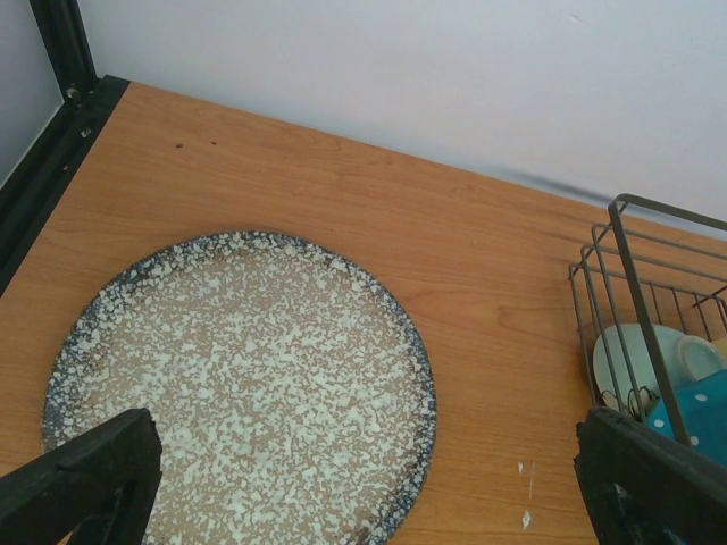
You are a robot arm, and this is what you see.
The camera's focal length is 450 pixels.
Prompt: how far is the grey speckled plate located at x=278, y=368 in front of gripper along the direction its pointing
In centimeters, please. Format: JSON
Response: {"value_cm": 21.2}

Prompt: Can you see if the grey speckled plate is left of the fingertips? Format: JSON
Response: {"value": true}

